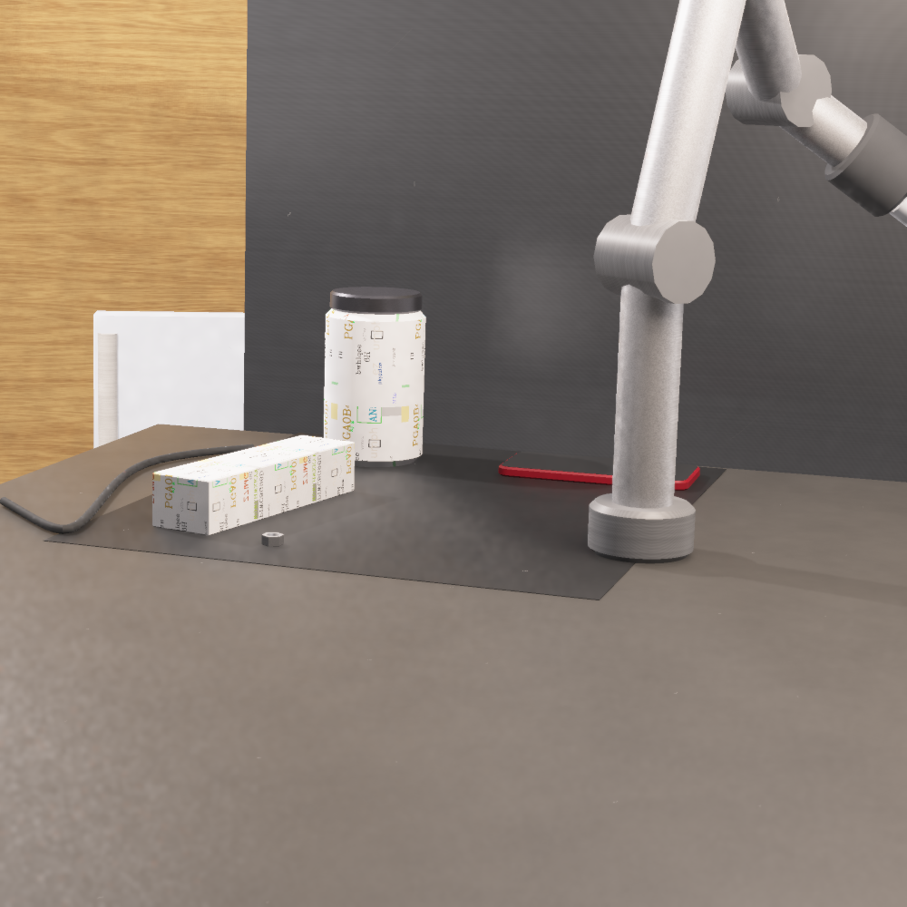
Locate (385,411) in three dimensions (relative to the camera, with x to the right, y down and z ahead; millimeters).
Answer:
(-55, -34, 1584)

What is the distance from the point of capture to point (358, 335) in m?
1.57

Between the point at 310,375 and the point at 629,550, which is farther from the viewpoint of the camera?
the point at 310,375

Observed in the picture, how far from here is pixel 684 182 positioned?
127.2 centimetres

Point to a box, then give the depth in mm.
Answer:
(251, 484), 1379 mm

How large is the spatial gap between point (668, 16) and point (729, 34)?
0.57 m

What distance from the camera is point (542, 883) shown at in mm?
773

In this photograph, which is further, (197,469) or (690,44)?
(197,469)

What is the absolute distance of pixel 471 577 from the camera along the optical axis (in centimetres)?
125.0

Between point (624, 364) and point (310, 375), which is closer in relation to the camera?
point (624, 364)

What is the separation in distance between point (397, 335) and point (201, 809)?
77.8 centimetres

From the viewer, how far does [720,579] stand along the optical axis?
126.6 centimetres

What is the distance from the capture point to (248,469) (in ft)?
4.52

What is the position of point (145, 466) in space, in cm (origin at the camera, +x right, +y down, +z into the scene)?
(-24.5, 1.0, 156.1)

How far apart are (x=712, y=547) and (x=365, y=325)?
0.37 meters

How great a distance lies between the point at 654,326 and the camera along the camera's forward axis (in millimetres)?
1281

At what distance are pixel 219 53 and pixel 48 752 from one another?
3747mm

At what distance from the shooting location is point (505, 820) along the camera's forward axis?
0.84 metres
